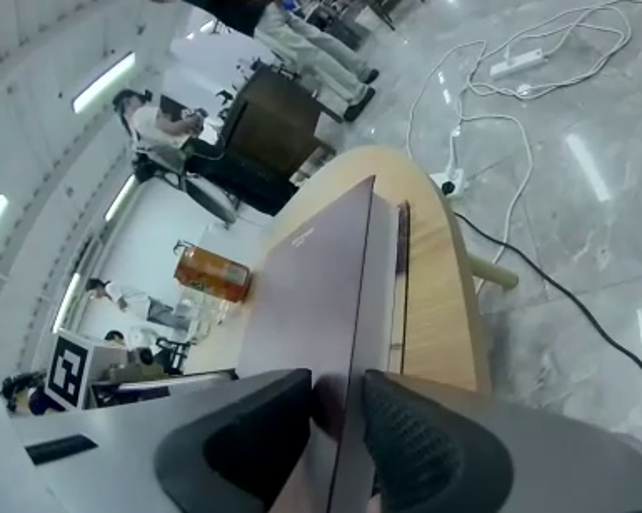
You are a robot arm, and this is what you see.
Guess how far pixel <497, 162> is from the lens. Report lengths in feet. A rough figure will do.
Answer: About 2 feet.
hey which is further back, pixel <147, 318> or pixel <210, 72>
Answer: Farther: pixel <210, 72>
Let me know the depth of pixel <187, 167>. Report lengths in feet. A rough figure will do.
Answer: Roughly 5 feet from the viewpoint.
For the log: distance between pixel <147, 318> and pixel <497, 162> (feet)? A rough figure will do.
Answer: They're about 11 feet apart.
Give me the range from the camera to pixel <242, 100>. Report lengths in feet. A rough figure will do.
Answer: 5 feet, roughly.
